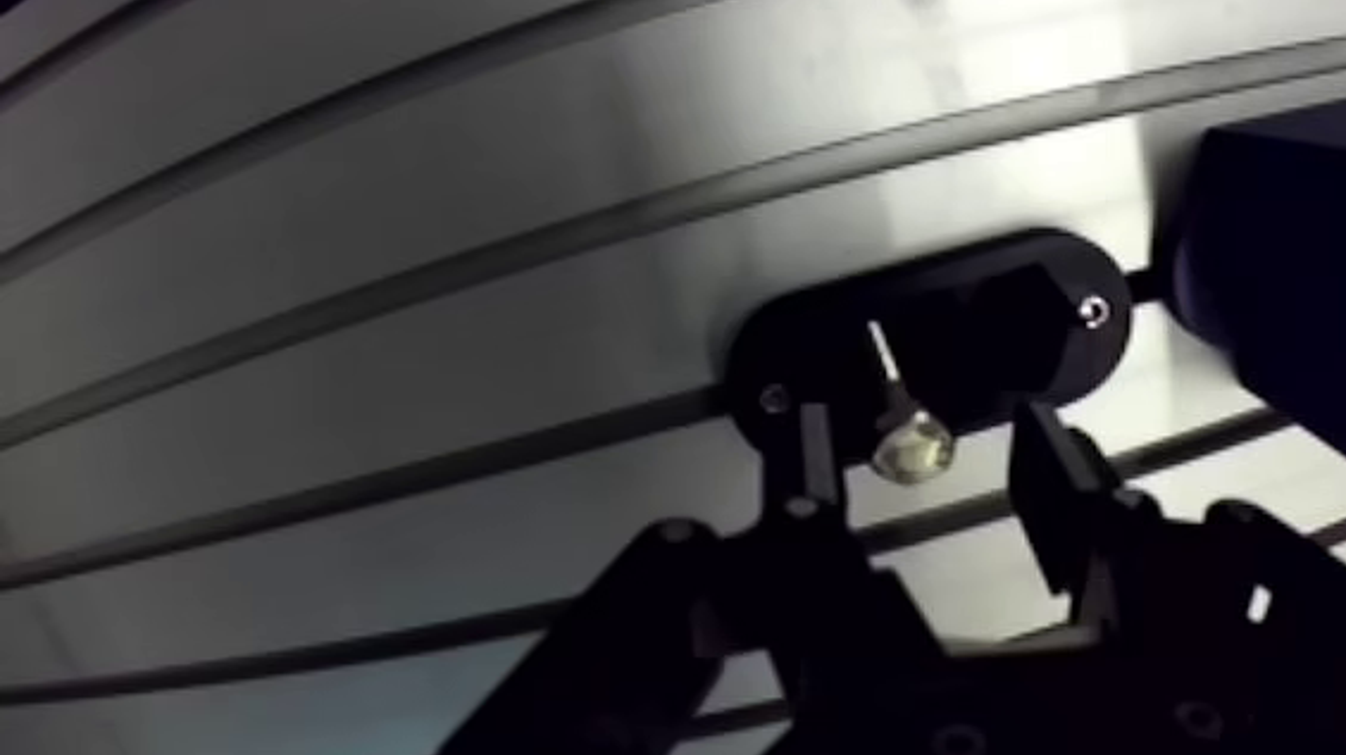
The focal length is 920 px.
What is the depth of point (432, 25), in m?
0.20
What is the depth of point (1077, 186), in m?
0.22
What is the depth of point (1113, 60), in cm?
20.9
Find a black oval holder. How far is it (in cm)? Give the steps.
Pixel: (975, 303)
Opposite edges: (728, 404), (1131, 295)
Apparent span = √((1131 - 728)² + (404 - 295)²) = 417 px
Actual span ≈ 10.4 cm
Depth = focal length × actual span / apparent span = 920 × 10.4 / 417 = 22.9 cm
